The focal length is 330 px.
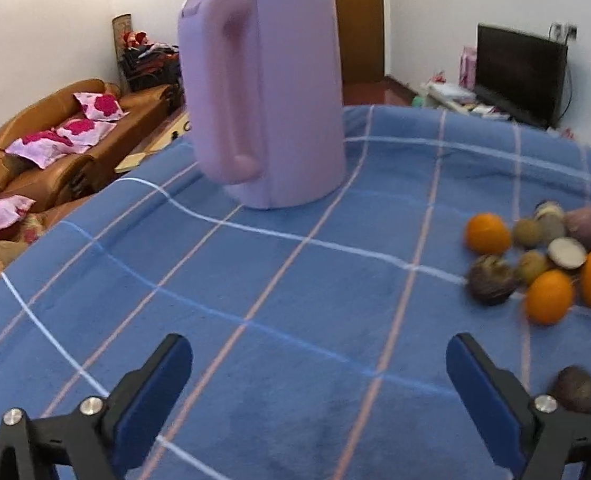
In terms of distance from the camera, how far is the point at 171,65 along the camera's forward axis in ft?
10.528

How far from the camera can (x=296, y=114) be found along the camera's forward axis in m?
0.262

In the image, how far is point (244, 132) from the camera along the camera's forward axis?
0.859 ft

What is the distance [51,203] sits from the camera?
140.3cm

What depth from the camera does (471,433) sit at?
127 millimetres

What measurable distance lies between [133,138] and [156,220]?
241.2cm

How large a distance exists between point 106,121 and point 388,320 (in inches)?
118.15

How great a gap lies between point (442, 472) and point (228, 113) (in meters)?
0.254

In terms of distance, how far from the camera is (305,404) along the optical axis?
6.11 inches

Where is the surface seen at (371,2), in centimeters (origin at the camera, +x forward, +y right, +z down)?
(325.8, 91.4, -306.8)

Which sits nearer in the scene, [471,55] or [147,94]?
[471,55]

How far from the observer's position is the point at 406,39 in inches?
118.47

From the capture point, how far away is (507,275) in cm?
18.6

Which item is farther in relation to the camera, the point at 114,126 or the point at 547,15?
the point at 114,126

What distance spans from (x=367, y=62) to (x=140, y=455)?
178.45 inches

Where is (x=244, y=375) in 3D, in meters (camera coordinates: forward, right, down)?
(0.172, -0.030, 0.077)

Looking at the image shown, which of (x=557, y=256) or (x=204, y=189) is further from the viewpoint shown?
(x=204, y=189)

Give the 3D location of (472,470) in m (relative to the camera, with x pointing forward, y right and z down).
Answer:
(0.111, 0.085, 0.114)

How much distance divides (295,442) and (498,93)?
6.706 ft

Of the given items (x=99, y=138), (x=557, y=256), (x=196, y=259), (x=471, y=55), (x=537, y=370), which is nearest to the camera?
(x=537, y=370)

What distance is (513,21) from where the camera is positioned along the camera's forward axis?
4.222 ft

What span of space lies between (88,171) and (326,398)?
211.4cm

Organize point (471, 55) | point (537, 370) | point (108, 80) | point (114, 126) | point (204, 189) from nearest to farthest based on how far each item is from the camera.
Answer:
point (537, 370) → point (204, 189) → point (471, 55) → point (114, 126) → point (108, 80)
